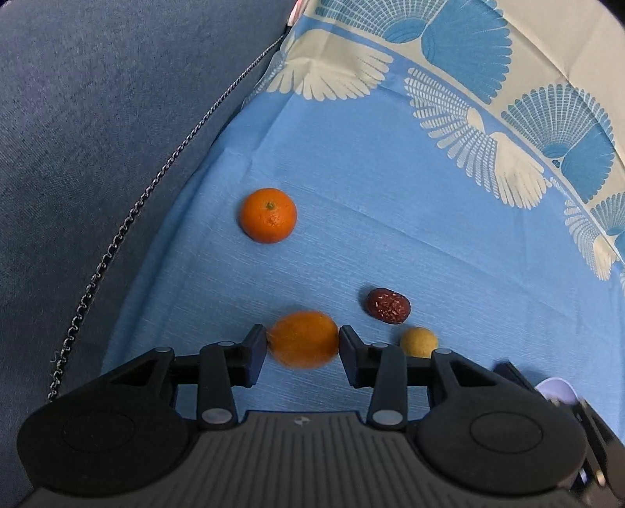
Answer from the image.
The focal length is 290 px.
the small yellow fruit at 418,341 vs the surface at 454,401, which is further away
small yellow fruit at 418,341

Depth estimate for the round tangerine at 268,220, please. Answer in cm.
18.8

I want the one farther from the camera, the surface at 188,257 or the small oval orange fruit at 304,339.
surface at 188,257

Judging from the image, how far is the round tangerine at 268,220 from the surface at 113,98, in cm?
12.2

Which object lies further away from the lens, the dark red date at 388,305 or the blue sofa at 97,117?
dark red date

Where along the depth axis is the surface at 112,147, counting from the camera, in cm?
10.9

